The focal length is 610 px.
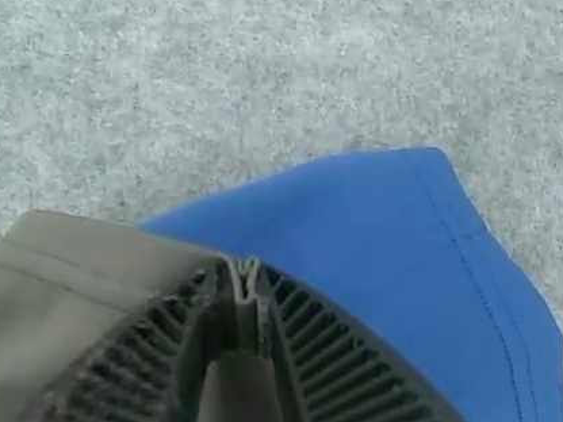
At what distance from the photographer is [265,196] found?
22.5cm

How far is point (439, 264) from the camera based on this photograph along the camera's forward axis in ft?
0.751

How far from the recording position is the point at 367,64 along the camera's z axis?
28.3 cm

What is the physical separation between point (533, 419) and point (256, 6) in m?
0.204

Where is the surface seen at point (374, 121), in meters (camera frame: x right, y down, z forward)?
(0.042, -0.041, 0.276)

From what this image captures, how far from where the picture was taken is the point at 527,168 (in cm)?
28.7

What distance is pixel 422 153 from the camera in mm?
252

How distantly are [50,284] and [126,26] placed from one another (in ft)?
0.435

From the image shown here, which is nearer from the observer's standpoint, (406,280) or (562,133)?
(406,280)

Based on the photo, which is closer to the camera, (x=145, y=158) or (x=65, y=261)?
(x=65, y=261)

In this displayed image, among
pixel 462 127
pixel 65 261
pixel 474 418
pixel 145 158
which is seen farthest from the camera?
pixel 462 127

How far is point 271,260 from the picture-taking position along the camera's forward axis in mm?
220

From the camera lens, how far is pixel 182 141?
0.253m

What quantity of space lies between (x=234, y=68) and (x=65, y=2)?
76 millimetres

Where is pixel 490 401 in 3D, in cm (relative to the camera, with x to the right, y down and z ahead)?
(7.4, 6.7, 21.9)

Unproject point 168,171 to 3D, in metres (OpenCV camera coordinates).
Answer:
(-0.046, -0.016, 0.249)

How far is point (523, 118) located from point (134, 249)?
20.8 centimetres

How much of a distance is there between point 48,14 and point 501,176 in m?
0.211

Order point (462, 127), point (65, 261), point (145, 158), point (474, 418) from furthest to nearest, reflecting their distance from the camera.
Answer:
point (462, 127)
point (145, 158)
point (474, 418)
point (65, 261)

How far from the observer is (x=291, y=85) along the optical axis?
27.1cm

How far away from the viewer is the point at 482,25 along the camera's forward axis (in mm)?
303

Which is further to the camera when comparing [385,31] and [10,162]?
[385,31]

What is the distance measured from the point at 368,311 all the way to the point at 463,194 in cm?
6.7
